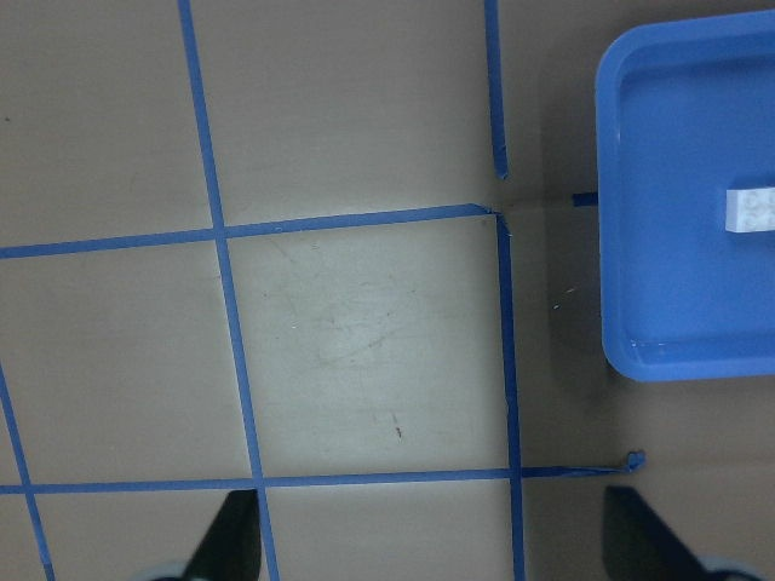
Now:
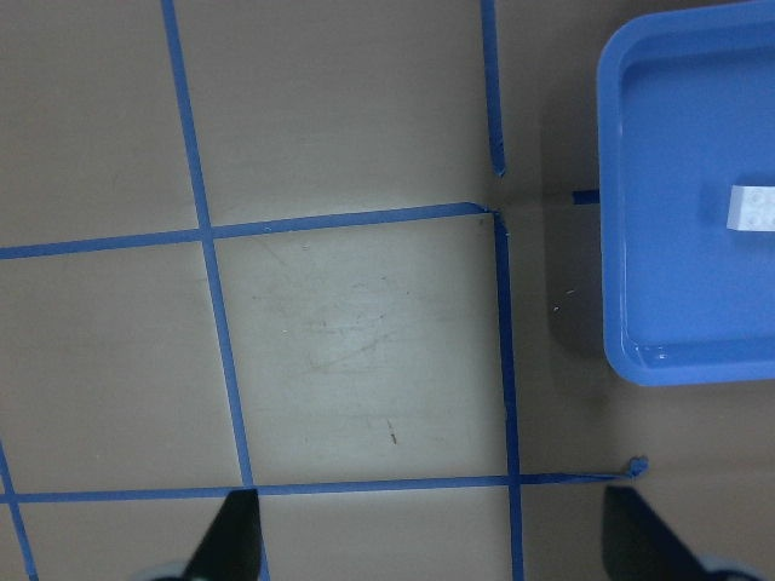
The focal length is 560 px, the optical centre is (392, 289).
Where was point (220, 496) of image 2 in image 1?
[226, 492]
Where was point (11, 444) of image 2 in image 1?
[28, 436]
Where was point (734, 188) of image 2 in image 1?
[729, 192]
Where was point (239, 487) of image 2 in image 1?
[248, 480]
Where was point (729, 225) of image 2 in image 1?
[727, 227]
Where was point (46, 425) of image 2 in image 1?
[63, 418]
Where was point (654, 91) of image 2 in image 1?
[651, 98]
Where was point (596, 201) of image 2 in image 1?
[595, 203]
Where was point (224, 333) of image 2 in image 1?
[236, 329]
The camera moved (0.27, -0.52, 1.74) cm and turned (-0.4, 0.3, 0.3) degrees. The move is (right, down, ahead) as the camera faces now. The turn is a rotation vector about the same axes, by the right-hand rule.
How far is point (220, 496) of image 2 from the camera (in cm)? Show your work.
In image 1: (226, 492)
Lens distortion: small
Corrected for the turn = (226, 492) rotated by (0.4, -0.3, -0.3) degrees = (224, 489)
Disparity in y = 489 - 496 = -7 px, too small to triangulate
Depth ≈ 52.5 cm
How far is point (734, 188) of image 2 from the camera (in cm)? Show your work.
In image 1: (729, 192)
Lens distortion: small
Corrected for the turn = (729, 192) rotated by (0.4, -0.3, -0.3) degrees = (725, 187)
Disparity in x = 725 - 734 = -9 px, too small to triangulate
Depth ≈ 41.6 cm
